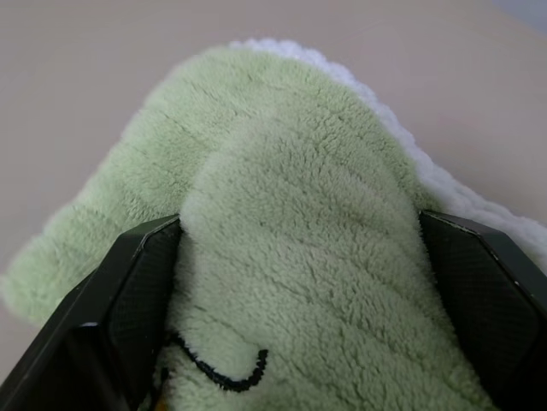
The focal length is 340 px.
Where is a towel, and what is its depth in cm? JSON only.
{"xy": [306, 307], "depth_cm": 7.2}
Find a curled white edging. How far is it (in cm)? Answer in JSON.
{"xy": [460, 201], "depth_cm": 9.6}
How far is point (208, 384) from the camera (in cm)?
6.9
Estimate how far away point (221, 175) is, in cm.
9.0
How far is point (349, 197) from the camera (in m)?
0.086
